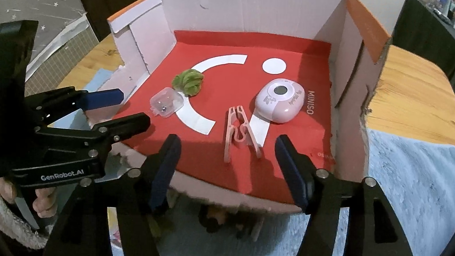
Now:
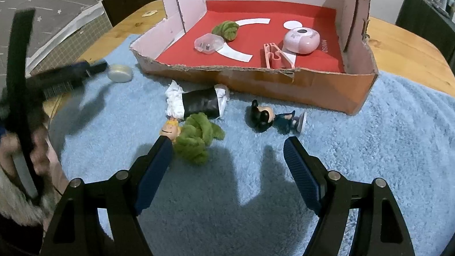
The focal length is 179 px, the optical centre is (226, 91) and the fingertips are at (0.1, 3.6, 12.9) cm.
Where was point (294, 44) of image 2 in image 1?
[267, 112]
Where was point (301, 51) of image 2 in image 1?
[277, 120]
